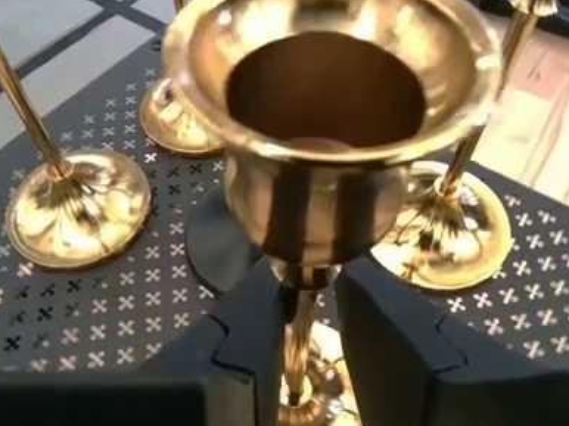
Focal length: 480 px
Operator: Locate a gold holder and estimate the distance from the camera (cm).
Robot: (327, 87), 8.9 cm
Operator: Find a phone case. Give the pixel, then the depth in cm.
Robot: No phone case in view, so I can't say.
